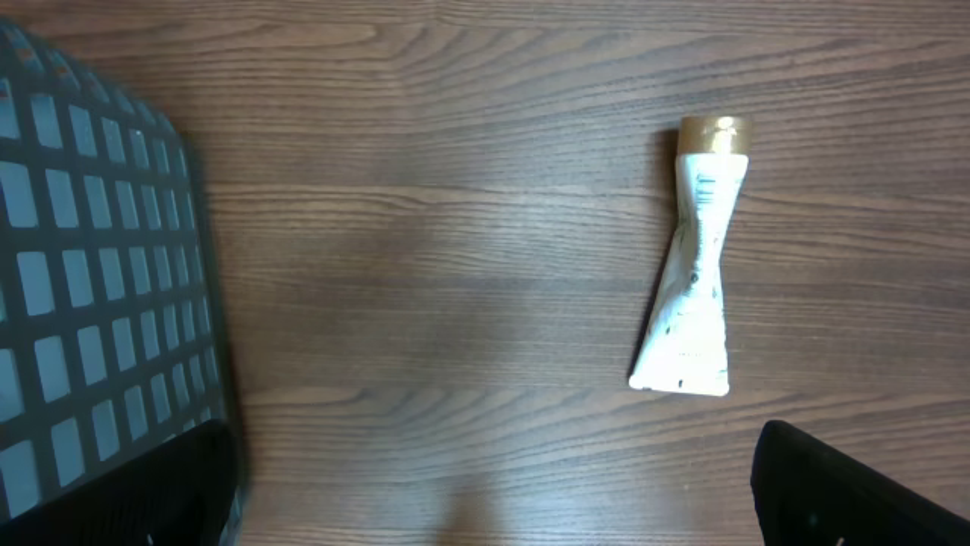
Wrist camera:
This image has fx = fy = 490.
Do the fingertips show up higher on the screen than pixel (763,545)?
yes
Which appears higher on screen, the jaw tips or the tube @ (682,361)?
the tube @ (682,361)
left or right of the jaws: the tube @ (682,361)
right
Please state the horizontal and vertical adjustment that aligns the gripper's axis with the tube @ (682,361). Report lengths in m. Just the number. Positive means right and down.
[0.149, 0.152]
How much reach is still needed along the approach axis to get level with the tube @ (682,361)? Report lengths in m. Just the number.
0.237
